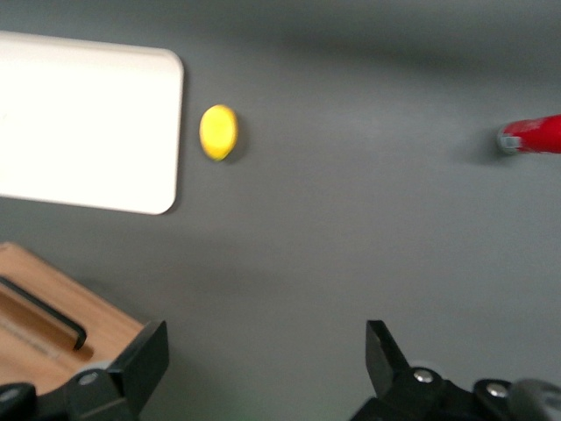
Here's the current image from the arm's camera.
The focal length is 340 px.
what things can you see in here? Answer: there's a white tray-like panel, a small yellow oval object, a red cylindrical thing, a wooden piece with a dark handle and black gripper parts.
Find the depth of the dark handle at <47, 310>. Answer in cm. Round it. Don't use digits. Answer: forty-nine centimetres
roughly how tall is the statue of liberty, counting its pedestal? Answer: it's about 93 metres tall from the ground to the torch.
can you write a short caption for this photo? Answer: a robot gripper hovers over a grey surface with a few scattered objects.
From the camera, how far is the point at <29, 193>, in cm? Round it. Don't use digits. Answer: fifty-nine centimetres
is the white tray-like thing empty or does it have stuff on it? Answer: looks empty
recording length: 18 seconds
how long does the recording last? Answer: the recording lasts 18 seconds.
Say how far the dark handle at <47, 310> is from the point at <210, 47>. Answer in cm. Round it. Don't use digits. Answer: forty-seven centimetres
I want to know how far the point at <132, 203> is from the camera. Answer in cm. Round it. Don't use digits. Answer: fifty-nine centimetres
